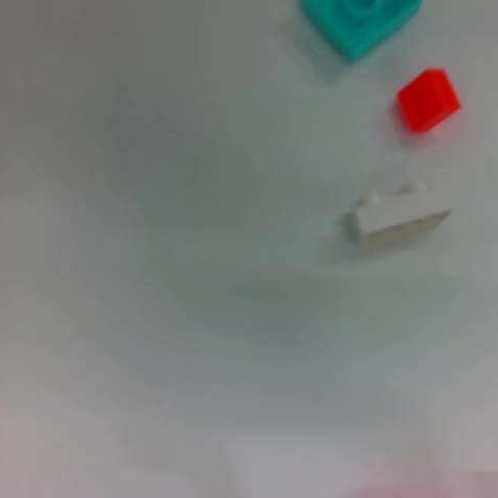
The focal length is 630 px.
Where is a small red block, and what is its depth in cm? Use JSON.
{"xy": [429, 101], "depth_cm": 21.8}
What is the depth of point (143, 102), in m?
0.24
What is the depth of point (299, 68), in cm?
23.7
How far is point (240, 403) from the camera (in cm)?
21.3
